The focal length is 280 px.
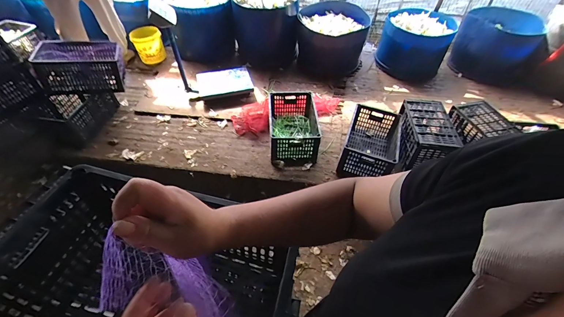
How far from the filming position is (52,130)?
1.647 meters

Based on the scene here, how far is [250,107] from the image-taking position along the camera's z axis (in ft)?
6.292

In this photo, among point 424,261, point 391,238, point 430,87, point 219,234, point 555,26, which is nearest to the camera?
point 424,261

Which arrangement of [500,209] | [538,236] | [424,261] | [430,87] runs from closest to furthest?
[538,236] → [500,209] → [424,261] → [430,87]

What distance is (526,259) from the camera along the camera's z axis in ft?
0.490

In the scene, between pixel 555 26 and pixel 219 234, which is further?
pixel 555 26

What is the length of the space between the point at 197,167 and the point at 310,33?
1222mm

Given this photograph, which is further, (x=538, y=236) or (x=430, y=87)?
(x=430, y=87)

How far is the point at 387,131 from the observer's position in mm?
1708

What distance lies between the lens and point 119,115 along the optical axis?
1976 mm

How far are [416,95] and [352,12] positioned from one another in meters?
0.774

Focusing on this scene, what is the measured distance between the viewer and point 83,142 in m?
1.710

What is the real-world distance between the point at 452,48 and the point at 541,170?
77.96 inches

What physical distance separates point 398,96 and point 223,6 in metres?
1.508

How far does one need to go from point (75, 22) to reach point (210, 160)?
140.0 cm

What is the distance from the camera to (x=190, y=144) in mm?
1790

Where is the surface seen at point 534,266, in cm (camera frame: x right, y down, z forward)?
(13.4, 5.7, 14.7)

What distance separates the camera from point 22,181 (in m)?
1.627

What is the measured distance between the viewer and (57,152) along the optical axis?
1680mm

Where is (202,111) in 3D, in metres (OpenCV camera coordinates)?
(-0.565, -0.338, 1.971)

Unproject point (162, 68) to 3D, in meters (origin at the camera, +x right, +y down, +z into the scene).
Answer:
(-1.005, -0.762, 2.326)

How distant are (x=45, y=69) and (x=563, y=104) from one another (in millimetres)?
3206
